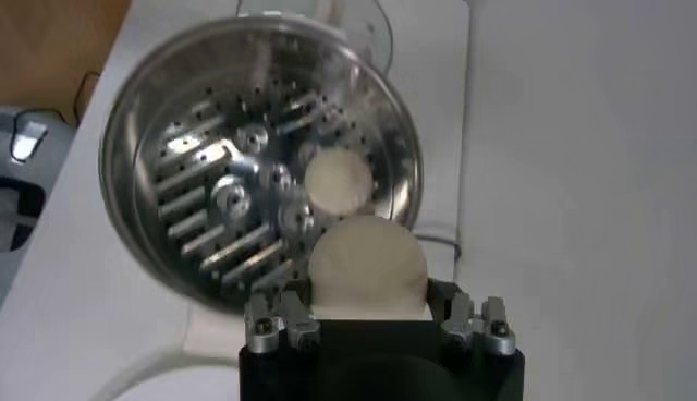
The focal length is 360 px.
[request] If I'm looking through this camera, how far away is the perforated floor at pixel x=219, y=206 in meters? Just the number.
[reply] 0.384
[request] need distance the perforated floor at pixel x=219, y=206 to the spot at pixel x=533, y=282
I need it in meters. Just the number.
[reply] 0.523
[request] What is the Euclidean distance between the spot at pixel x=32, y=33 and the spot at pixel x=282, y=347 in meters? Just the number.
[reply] 1.614
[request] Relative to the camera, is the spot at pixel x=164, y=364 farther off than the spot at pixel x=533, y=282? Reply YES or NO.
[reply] NO
